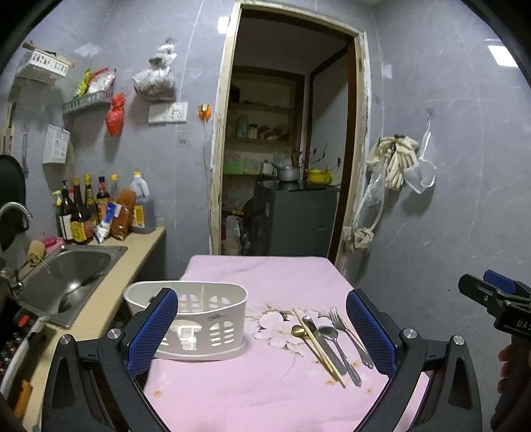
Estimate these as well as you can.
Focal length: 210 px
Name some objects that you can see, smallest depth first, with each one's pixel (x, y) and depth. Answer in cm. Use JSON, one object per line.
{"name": "white plastic basket", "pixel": [208, 324], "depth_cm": 25.9}
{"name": "wooden chopstick", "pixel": [338, 377], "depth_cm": 25.9}
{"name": "silver spoon", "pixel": [331, 333], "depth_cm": 36.2}
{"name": "gold spoon", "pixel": [297, 331], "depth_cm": 36.2}
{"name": "silver fork", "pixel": [336, 319], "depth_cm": 40.8}
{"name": "red plastic bag", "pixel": [114, 118], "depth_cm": 56.5}
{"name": "dark glass bottle", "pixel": [90, 202], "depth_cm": 63.0}
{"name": "dark glass bottle", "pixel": [103, 196], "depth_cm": 67.9}
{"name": "clear plastic jug", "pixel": [144, 221], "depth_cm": 71.8}
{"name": "yellow pot", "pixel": [316, 176], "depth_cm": 143.2}

